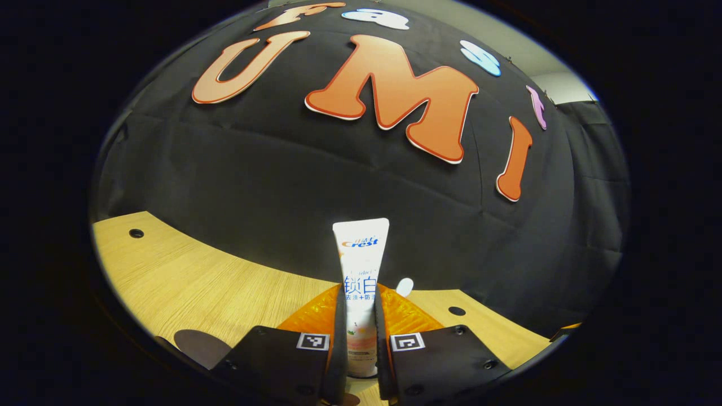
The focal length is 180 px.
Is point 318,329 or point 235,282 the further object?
point 235,282

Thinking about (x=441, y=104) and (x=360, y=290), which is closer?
(x=360, y=290)

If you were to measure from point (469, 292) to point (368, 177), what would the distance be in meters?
0.70

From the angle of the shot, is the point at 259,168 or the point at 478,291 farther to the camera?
the point at 478,291

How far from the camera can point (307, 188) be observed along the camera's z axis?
1.162ft

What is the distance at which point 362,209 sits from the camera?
388 millimetres

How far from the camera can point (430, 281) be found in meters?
0.51

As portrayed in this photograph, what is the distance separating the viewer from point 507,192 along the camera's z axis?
0.45 m

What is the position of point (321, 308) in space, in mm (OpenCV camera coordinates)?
(-26, 79, 99)

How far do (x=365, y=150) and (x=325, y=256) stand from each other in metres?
0.29

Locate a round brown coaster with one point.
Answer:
(199, 345)

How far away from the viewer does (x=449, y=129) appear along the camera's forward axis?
360 millimetres

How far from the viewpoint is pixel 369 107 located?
32.1 cm

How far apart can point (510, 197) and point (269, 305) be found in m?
0.78

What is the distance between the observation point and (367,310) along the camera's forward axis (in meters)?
0.11

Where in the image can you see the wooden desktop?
(192,282)

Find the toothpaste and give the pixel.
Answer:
(361, 282)

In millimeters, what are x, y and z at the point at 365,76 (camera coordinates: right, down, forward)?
(11, -318, 295)

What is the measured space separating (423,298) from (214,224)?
2.133 ft

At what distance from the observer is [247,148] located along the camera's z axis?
303 millimetres
